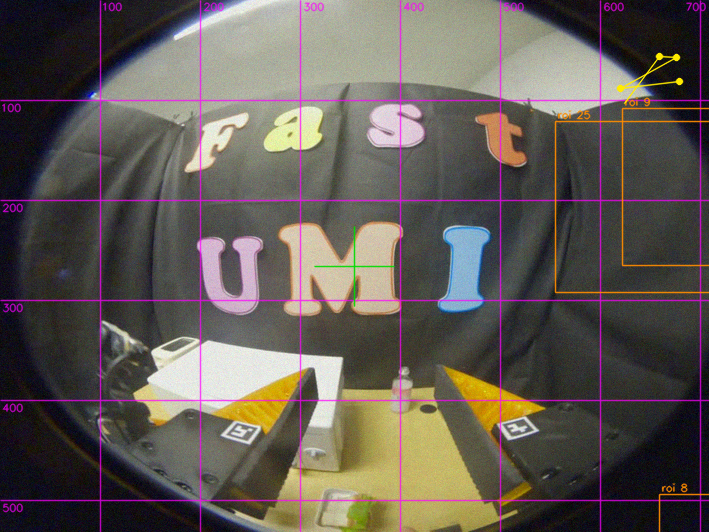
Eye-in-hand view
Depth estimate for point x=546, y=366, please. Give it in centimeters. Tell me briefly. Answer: The camera is 59.3 centimetres from point x=546, y=366.
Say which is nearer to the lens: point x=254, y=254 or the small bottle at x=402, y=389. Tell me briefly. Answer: Should be the small bottle at x=402, y=389.
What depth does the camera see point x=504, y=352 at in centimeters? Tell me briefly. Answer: About 68.9 centimetres.
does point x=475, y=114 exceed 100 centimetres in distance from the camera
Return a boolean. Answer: False
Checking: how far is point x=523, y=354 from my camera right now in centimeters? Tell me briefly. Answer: That's 68.7 centimetres.
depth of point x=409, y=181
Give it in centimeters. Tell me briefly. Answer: Estimated at 65.4 centimetres.
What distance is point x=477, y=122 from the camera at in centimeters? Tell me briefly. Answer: I'd say 60.6 centimetres.
